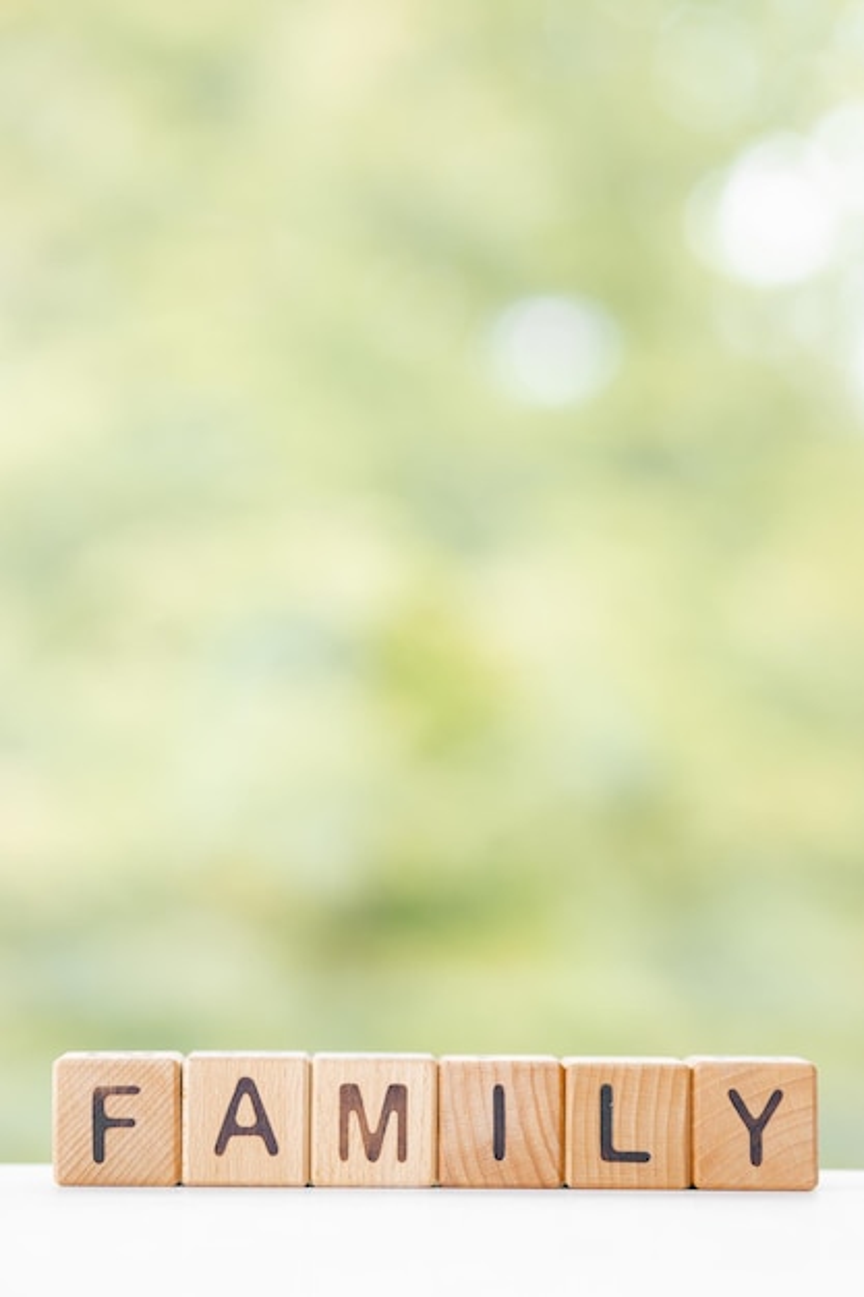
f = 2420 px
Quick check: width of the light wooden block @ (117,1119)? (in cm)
Approx. 3.0cm
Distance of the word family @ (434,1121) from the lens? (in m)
Approx. 0.570m
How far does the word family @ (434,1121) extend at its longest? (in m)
Approx. 0.178m
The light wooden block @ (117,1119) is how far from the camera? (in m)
Approx. 0.570m
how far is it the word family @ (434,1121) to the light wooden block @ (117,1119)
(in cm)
Approx. 7.5cm
